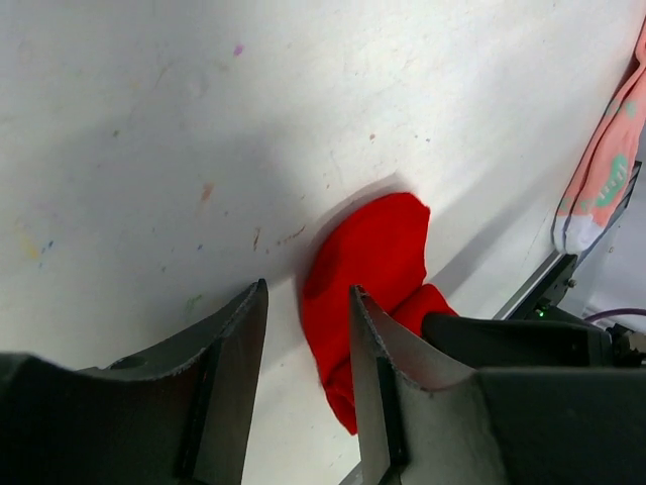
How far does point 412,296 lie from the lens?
0.709ft

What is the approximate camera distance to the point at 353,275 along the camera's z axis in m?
0.175

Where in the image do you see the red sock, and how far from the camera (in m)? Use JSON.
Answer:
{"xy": [368, 263], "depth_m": 0.179}

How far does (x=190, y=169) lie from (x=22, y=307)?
0.185ft

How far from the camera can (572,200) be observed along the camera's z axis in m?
0.354

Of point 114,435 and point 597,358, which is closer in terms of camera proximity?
point 114,435

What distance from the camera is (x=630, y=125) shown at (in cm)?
35.3

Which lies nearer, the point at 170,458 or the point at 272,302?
the point at 170,458

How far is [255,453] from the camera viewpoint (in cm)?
19.6

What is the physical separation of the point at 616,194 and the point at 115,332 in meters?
0.434

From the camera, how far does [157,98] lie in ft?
0.337

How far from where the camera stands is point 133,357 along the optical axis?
7.8cm

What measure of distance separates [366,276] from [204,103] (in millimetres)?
104

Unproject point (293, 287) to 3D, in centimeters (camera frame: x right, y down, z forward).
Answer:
(-1.2, 1.8, 16.5)

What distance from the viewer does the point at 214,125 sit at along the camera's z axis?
11.5 centimetres

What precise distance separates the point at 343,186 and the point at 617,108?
316mm

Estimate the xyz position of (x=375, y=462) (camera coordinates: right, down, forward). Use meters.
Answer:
(0.010, 0.039, 0.070)

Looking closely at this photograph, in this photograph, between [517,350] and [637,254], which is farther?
[637,254]
